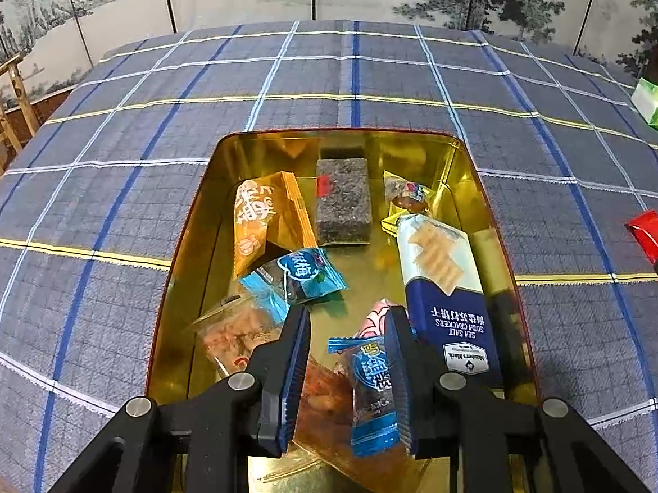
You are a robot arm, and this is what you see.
- Suppose one were moved onto the camera's line of sight to the other, both keeping their distances. Which of the small blue candy wrapper at (370, 393) or the orange packet at (263, 217) would be blocked?
- The orange packet
- If a background remover erased everything farther away than the nearer of the dark bar at (343, 200) and the small blue candy wrapper at (370, 393), would the dark bar at (343, 200) be erased?
- Yes
- Which of the dark bar at (343, 200) or the small blue candy wrapper at (370, 393) sits with a smaller gap to the image's upper border?
- The dark bar
- Suppose the lens faces north horizontally: is the gold tin at (193, 228) more to the west or east of the image centre?
- West
